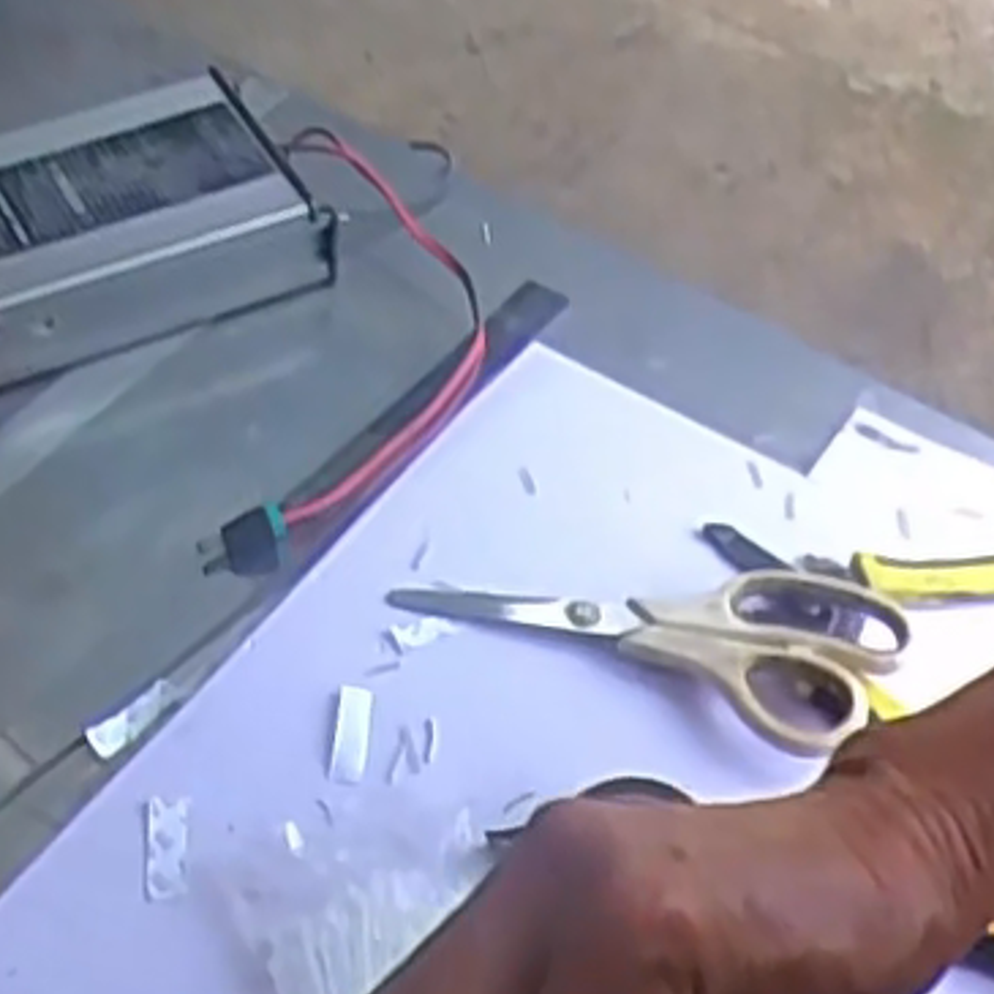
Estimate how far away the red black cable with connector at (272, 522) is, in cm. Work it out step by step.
Opposite edges: (331, 130), (238, 576)
True span ≈ 19.5 cm
Span in the image = √((331 - 238)² + (576 - 130)²) = 456 px
Focal length ≈ 1520 px
Distance = focal length · true span / span in the image = 1520 · 19.5 / 456 = 65.0 cm
